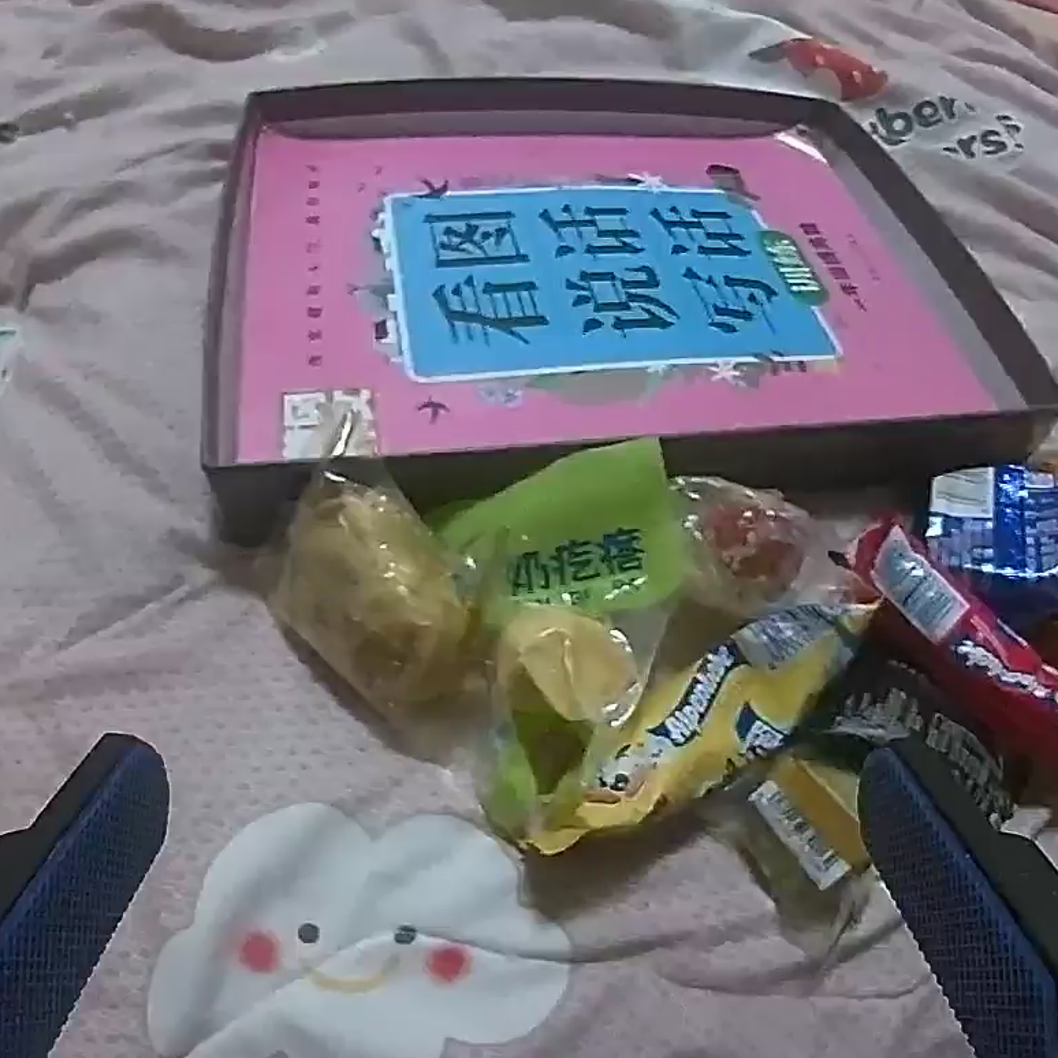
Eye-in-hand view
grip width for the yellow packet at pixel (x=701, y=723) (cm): 3
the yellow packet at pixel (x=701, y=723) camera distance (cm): 19
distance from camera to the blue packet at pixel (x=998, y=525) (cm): 24
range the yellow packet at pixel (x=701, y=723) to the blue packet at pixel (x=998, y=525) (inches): 5
